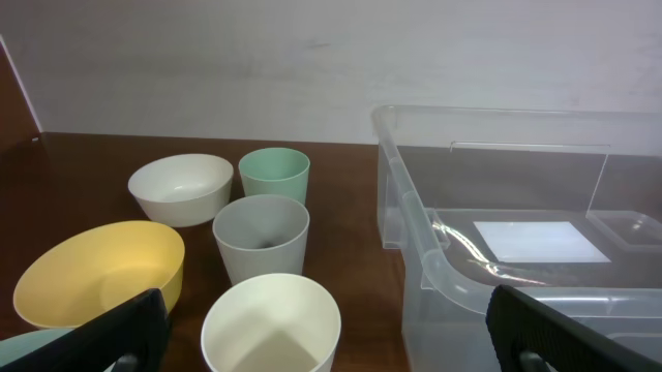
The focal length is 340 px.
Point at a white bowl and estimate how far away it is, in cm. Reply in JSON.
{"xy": [180, 185], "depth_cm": 45.1}
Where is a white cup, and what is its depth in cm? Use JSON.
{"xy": [272, 320], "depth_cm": 23.2}
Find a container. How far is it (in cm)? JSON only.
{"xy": [520, 192], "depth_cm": 42.6}
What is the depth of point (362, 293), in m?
0.32
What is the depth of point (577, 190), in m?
0.42
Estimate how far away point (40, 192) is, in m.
0.46
